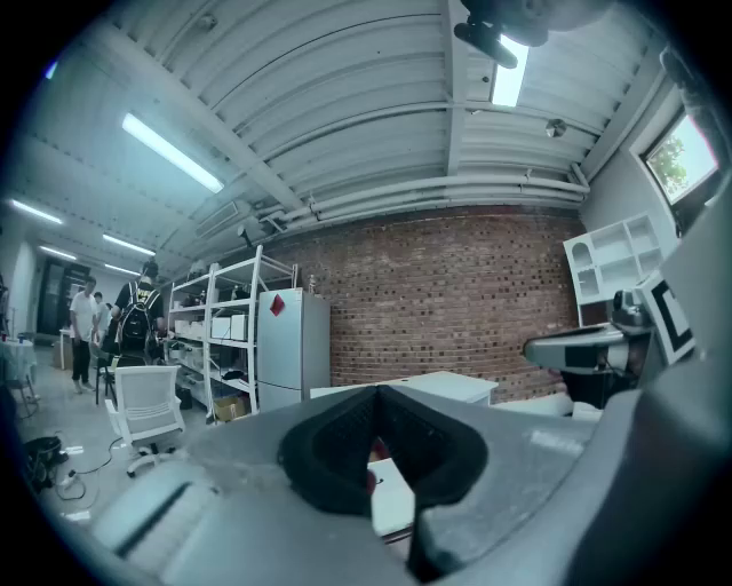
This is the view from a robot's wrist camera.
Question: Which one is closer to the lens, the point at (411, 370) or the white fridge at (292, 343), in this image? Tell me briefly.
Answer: The white fridge at (292, 343) sits closer.

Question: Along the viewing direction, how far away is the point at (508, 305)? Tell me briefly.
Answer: Depth: 4.5 feet.

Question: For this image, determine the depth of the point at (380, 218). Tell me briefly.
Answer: It's about 6.1 feet away.

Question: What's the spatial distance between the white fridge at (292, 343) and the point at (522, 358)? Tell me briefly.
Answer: About 6.7 feet, straight-line.

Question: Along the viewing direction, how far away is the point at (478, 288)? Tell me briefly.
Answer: Somewhere near 4.8 feet.

